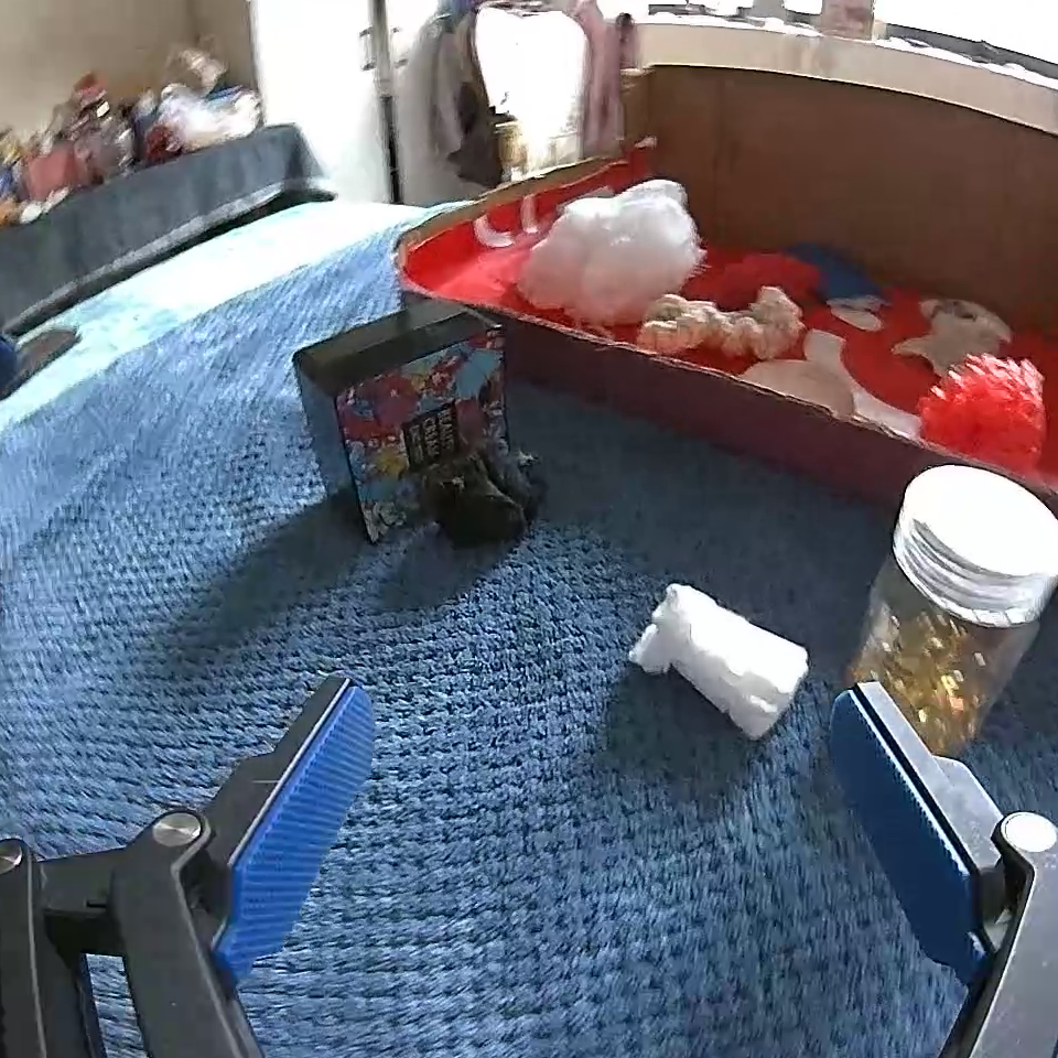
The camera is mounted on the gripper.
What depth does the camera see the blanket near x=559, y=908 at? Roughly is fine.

15 cm

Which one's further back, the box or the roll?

the box

